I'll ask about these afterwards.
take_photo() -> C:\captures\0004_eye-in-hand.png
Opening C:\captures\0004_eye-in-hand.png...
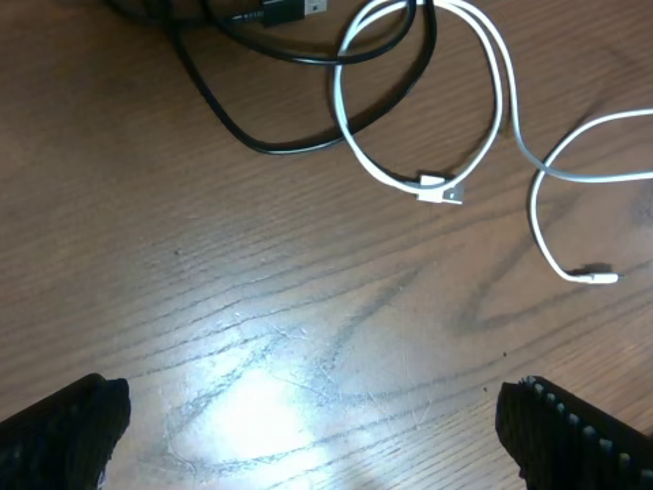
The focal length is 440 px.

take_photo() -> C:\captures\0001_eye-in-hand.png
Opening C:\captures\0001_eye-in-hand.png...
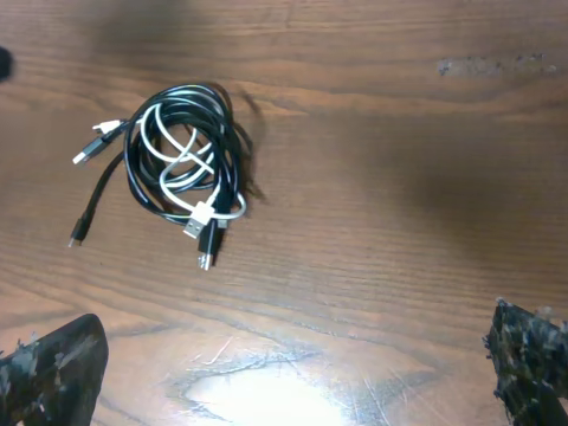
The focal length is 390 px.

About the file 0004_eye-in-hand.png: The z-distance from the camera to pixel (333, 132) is two hundred thirty-three millimetres.
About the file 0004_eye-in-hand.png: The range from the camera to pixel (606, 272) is two hundred ninety-two millimetres.
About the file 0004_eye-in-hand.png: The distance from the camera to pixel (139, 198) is two hundred thirteen millimetres.
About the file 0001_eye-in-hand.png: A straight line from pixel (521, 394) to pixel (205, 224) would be two hundred thirty-one millimetres long.
